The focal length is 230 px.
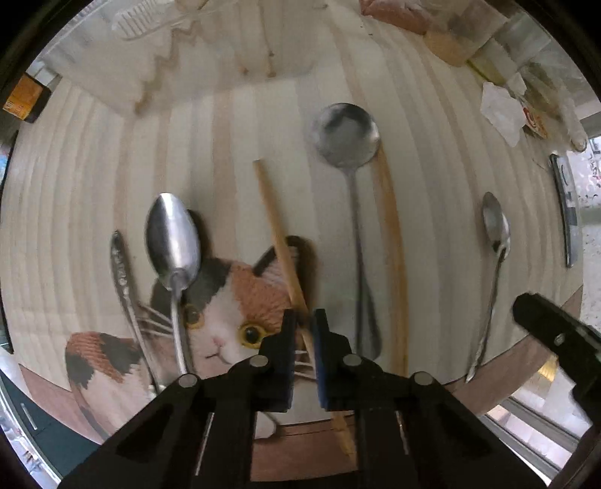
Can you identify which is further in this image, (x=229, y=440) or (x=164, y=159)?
(x=164, y=159)

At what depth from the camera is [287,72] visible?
15.4 cm

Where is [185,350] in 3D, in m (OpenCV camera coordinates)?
(-0.091, 0.071, 0.148)

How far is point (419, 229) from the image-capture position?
0.161m

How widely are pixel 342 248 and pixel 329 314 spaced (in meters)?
0.047

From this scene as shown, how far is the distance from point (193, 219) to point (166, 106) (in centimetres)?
11.8

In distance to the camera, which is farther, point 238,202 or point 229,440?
point 238,202

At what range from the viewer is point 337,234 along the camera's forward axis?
0.158 meters

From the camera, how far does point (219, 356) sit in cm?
15.2

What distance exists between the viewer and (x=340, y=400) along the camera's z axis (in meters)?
0.066

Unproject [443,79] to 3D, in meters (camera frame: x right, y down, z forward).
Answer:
(0.149, -0.191, 0.162)

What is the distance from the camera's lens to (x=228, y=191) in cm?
15.3

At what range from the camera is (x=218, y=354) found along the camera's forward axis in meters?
0.152

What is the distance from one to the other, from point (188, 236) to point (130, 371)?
14.2 centimetres

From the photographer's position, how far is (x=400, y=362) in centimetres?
16.1

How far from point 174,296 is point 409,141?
0.720 ft

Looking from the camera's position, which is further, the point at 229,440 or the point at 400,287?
the point at 400,287
